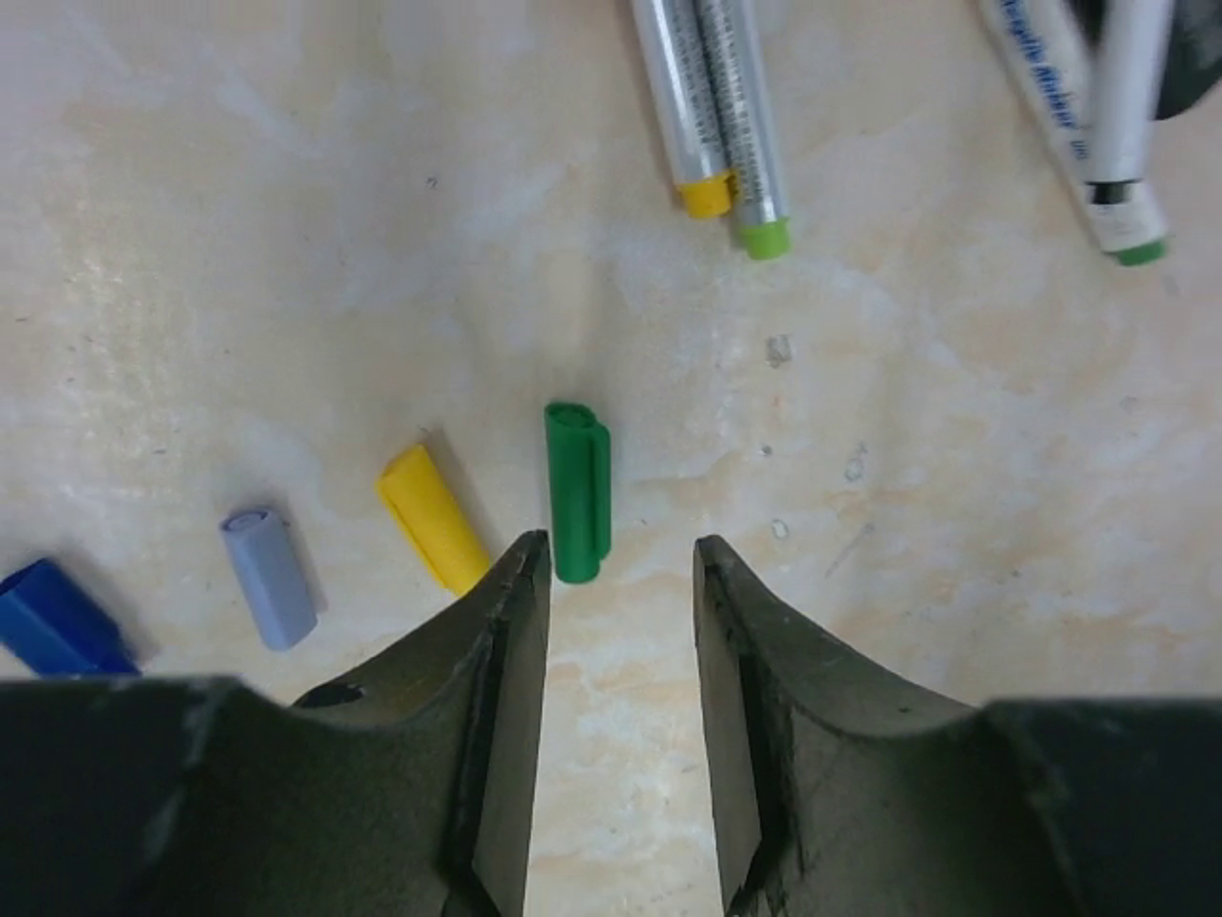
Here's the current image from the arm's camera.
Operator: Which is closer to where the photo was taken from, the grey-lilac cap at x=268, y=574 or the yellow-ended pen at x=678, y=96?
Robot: The yellow-ended pen.
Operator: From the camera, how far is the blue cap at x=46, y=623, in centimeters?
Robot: Approximately 15 cm.
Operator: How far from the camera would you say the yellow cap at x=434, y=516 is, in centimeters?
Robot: Approximately 16 cm.
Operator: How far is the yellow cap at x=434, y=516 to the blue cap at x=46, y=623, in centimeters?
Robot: Approximately 8 cm.
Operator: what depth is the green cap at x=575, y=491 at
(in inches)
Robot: Approximately 7 in.
